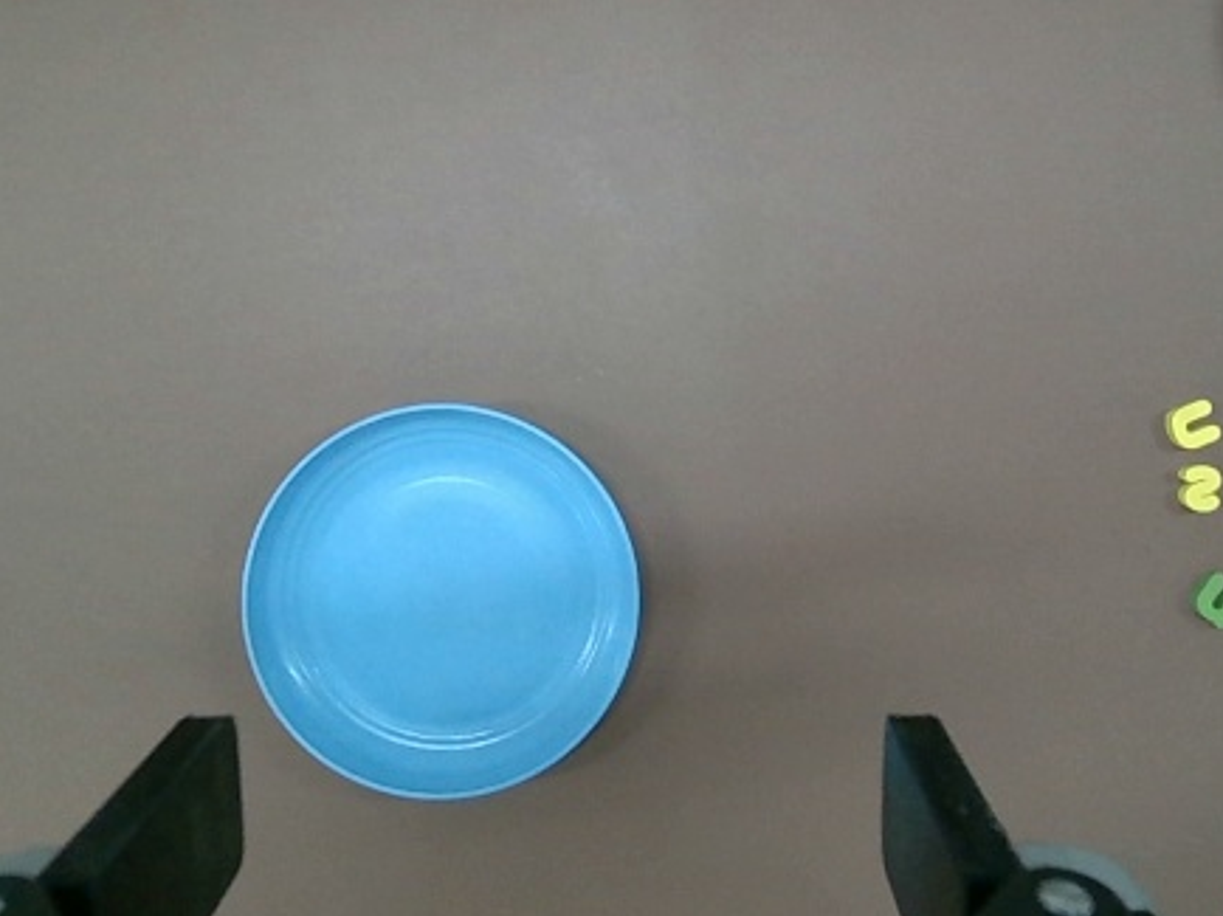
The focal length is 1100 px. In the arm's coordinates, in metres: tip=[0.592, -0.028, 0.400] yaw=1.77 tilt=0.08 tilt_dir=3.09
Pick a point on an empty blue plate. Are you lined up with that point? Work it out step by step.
Empty blue plate: pixel (443, 598)
Going straight down, the gripper lands at: (601, 437)
Error right in the picture ≈ -0.083 m
Error up in the picture ≈ -0.080 m
Picture right, in the arm's axes = (cos(yaw), sin(yaw)) = (cos(1.77), sin(1.77)) = (-0.198, 0.980)
Picture up, in the arm's axes = (-sin(yaw), cos(yaw)) = (-0.980, -0.198)
Move = error right × picture right + error up × picture up = -0.083 × (-0.198, 0.980) + (-0.080) × (-0.980, -0.198) = (0.095, -0.066) m
New position = tip + move = (0.592, -0.028) + (0.095, -0.066) = (0.687, -0.094) m
Length of the move = √(0.095² + (-0.066)²) = 0.116 m
Lined up (within 0.02 m)? 0.116 ≥ 0.02, so no
